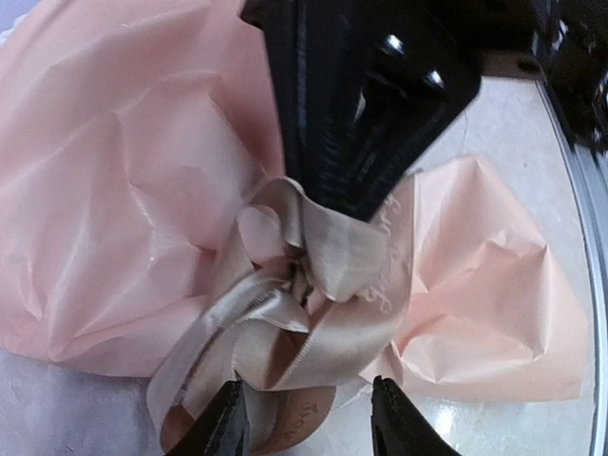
Query: Do you think the surface at [194, 287] or the surface at [401, 280] is closer to the camera? Answer in a sentence.
Result: For the surface at [194, 287] versus the surface at [401, 280], closer to the camera is the surface at [401, 280].
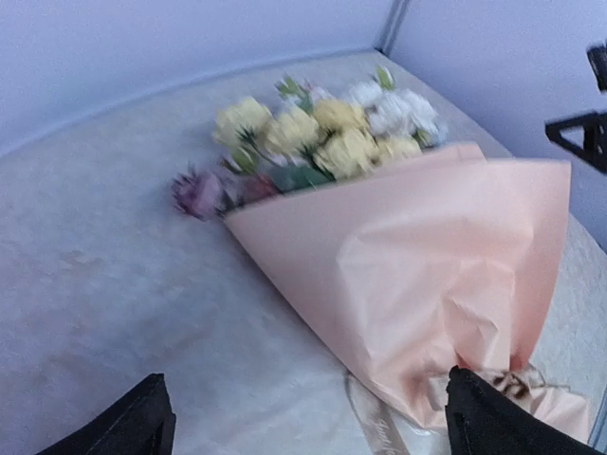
Query: Do you think the surface at [200, 360] or the surface at [231, 286] is closer to the camera? Answer in a sentence.
Result: For the surface at [200, 360] versus the surface at [231, 286], closer to the camera is the surface at [200, 360].
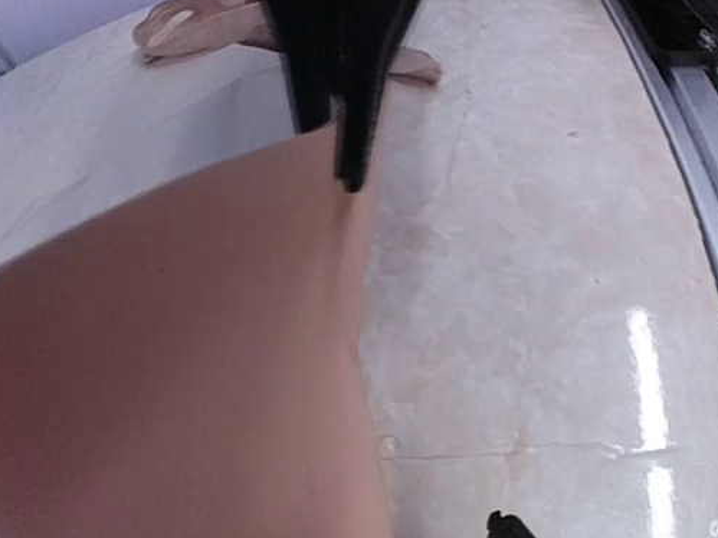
Query: Do you think the surface at [55, 138] or the surface at [451, 13] is closer to the camera? Answer in a sentence.
Result: For the surface at [55, 138] versus the surface at [451, 13], closer to the camera is the surface at [451, 13].
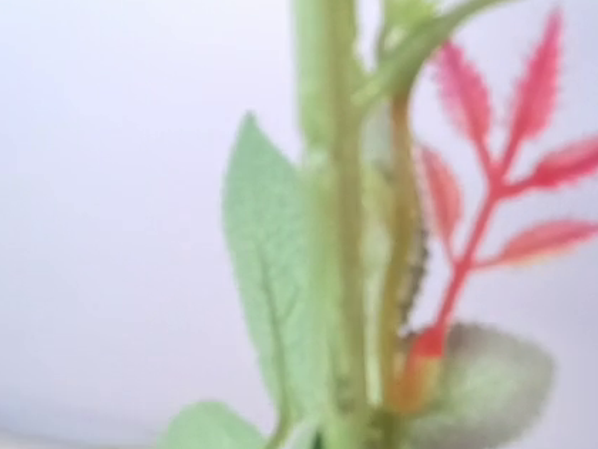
Query: Do you think the surface at [67, 247] or the surface at [219, 143] is closer to the camera? Answer in a sentence.
Result: For the surface at [67, 247] versus the surface at [219, 143], closer to the camera is the surface at [219, 143].
